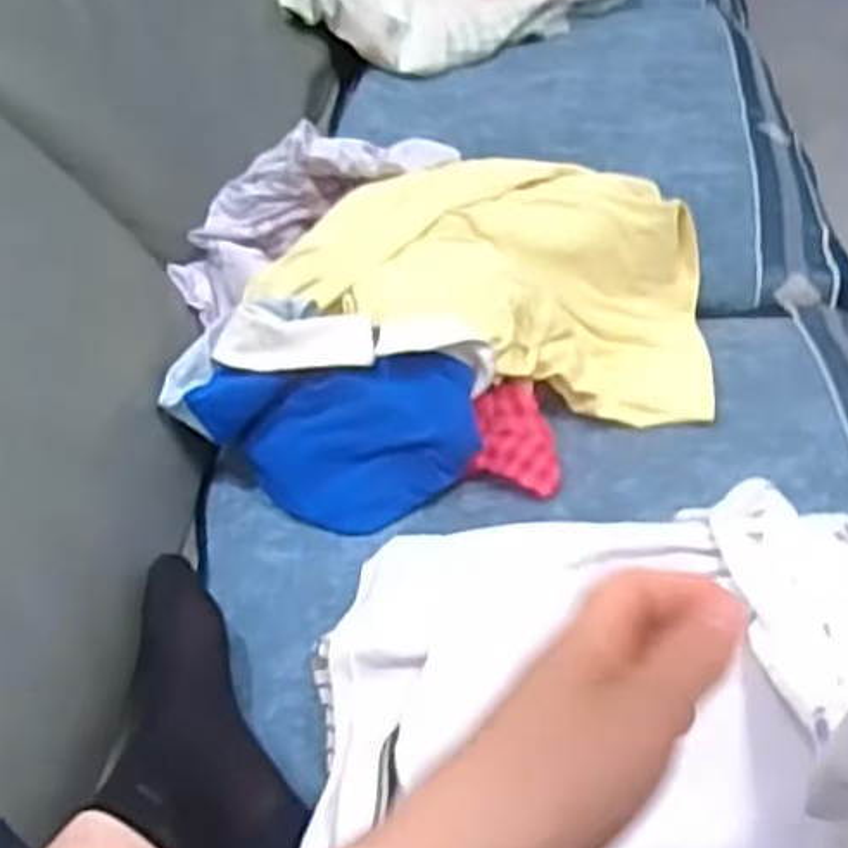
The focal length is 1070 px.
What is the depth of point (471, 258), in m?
0.82
